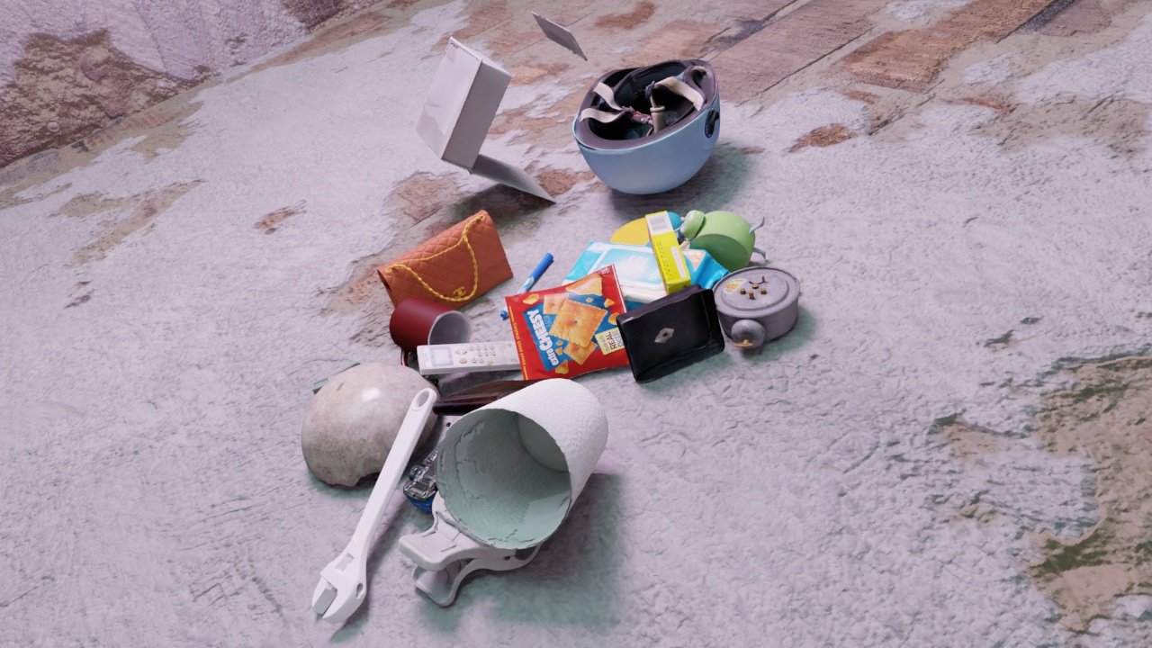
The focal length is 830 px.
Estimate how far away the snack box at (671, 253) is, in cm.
100.7
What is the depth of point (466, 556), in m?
0.79
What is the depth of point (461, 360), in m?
1.03
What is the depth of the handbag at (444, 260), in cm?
116.9
